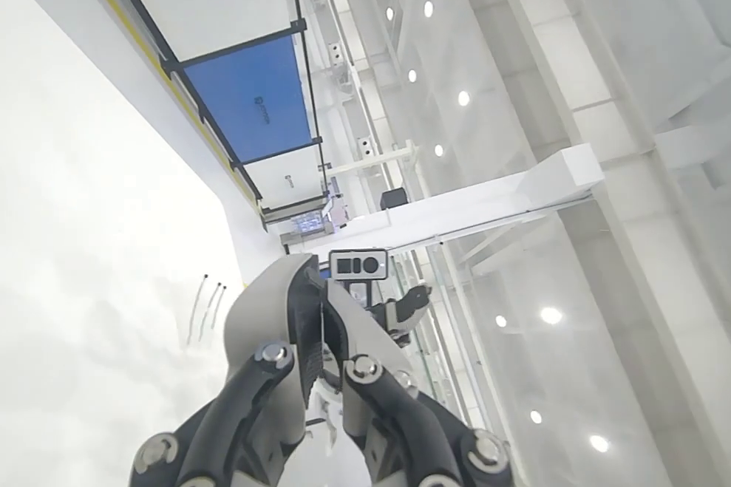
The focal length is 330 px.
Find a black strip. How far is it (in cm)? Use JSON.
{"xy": [297, 26], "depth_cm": 199.8}
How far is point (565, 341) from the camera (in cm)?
334.1
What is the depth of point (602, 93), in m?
2.481
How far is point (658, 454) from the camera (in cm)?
255.7
